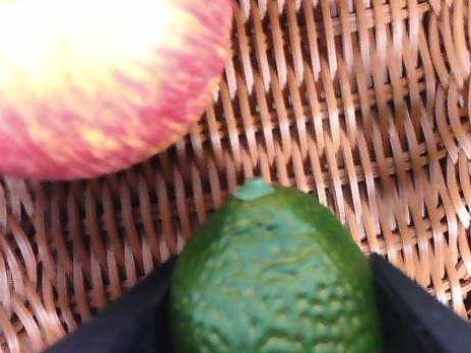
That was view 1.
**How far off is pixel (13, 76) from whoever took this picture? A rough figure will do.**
77 mm.

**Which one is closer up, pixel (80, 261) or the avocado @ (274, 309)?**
The avocado @ (274, 309).

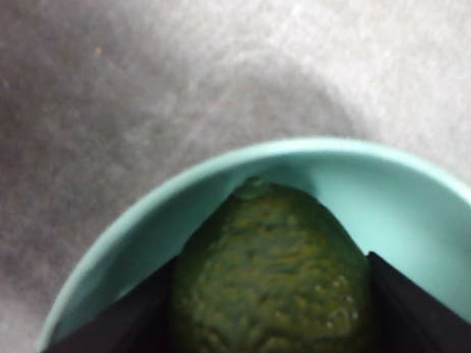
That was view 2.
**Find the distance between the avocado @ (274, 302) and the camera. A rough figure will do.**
82 mm.

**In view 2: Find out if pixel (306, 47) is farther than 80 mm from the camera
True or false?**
True.

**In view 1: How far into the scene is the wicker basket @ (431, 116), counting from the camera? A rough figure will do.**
141 mm.

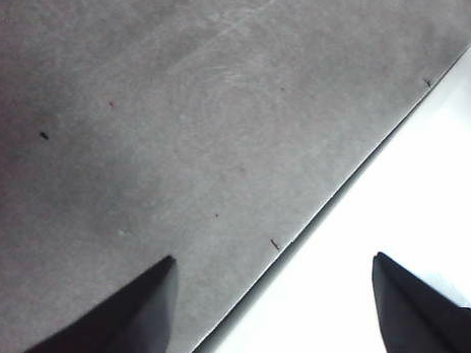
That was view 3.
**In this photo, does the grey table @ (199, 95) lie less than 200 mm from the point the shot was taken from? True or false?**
False.

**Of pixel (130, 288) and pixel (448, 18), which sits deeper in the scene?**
Pixel (448, 18).

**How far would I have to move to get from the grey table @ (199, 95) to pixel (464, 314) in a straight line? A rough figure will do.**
257 mm.

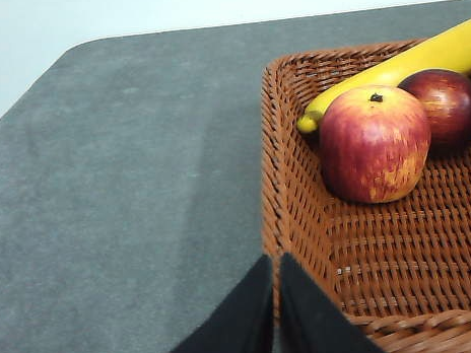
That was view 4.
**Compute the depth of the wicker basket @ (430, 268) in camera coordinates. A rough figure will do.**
250 mm.

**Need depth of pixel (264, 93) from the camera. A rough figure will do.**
345 mm.

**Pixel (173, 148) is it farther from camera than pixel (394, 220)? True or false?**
True.

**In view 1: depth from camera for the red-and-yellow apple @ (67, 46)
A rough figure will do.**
76 mm.

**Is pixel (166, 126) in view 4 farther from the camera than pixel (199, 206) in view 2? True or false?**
True.

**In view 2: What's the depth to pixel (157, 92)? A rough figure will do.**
152 mm.

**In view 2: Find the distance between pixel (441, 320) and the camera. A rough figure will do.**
84 mm.

